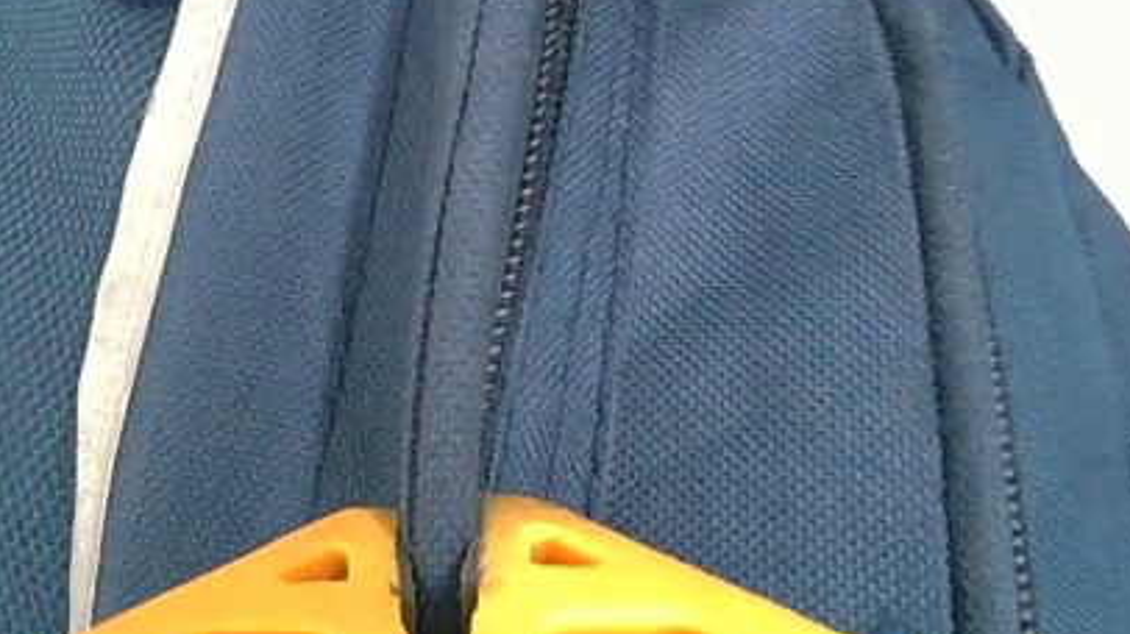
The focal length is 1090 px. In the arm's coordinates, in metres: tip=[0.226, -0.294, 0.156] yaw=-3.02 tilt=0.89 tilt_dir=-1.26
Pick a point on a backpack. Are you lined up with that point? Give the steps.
Backpack: at (713, 221)
Spot straight below the gripper: (603, 609)
Gap right in the picture: about 0.025 m
Gap up in the picture: about 0.032 m
Picture right, in the arm's axes = (cos(yaw), sin(yaw)) = (cos(-3.02), sin(-3.02)) = (-0.993, -0.121)
Picture up, in the arm's axes = (-sin(yaw), cos(yaw)) = (0.121, -0.993)
Move = gap right * picture right + gap up * picture up = 0.025 * (-0.993, -0.121) + 0.032 * (0.121, -0.993) = (-0.021, -0.035) m
Target = tip + move = (0.226, -0.294) + (-0.021, -0.035) = (0.205, -0.329) m
Length of the move = sqrt((-0.021)^2 + (-0.035)^2) = 0.041 m
Lined up (within 0.02 m)? 0.041 >= 0.02, so no
